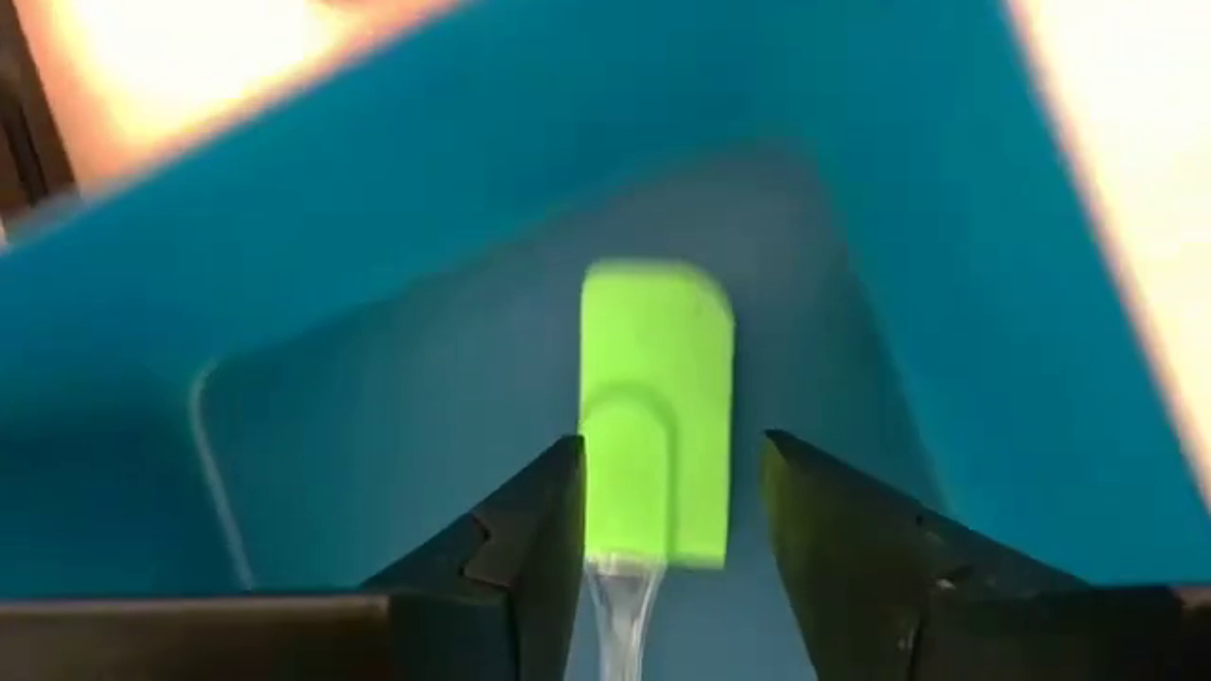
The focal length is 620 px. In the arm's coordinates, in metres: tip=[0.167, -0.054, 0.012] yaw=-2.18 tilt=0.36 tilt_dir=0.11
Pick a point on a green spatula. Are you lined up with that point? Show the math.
Green spatula: at (653, 407)
Going straight down, the gripper lands at: (680, 433)
Offset right in the picture ≈ -0.006 m
Offset up in the picture ≈ 0.005 m
Picture right, in the arm's axes = (cos(yaw), sin(yaw)) = (cos(-2.18), sin(-2.18)) = (-0.572, -0.820)
Picture up, in the arm's axes = (-sin(yaw), cos(yaw)) = (0.820, -0.572)
Move = offset right × picture right + offset up × picture up = -0.006 × (-0.572, -0.820) + 0.005 × (0.820, -0.572) = (0.008, 0.002) m
New position = tip + move = (0.167, -0.054) + (0.008, 0.002) = (0.175, -0.052) m
Length of the move = √(0.008² + 0.002²) = 0.008 m
Lined up (within 0.02 m)? 0.008 < 0.02, so yes
